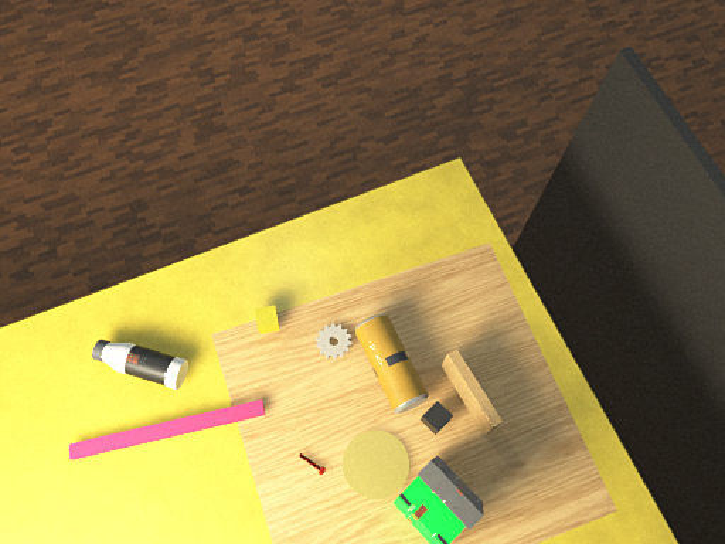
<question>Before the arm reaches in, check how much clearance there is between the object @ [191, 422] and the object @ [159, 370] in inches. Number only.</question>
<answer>1.6</answer>
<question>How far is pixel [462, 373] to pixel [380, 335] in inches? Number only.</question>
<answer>4.9</answer>
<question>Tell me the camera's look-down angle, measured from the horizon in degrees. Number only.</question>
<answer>67</answer>
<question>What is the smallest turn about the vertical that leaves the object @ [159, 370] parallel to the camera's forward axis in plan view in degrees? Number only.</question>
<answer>77</answer>
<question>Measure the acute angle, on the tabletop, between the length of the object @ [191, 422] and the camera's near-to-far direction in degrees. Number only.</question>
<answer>73</answer>
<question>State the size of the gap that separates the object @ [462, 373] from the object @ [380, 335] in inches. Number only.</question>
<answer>1.7</answer>
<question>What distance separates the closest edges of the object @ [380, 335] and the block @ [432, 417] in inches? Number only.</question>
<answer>0.4</answer>
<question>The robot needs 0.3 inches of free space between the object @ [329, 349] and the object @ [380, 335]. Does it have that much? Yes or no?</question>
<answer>yes</answer>
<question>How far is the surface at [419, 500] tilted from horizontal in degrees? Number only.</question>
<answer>0</answer>
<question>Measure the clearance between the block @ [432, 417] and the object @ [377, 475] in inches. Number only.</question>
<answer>1.6</answer>
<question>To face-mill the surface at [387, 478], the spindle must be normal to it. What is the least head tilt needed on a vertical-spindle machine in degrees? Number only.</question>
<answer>0</answer>
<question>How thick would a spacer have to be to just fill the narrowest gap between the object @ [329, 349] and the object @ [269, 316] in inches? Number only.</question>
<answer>2.2</answer>
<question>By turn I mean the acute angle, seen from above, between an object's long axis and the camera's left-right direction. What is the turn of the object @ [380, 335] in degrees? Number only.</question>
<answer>65</answer>
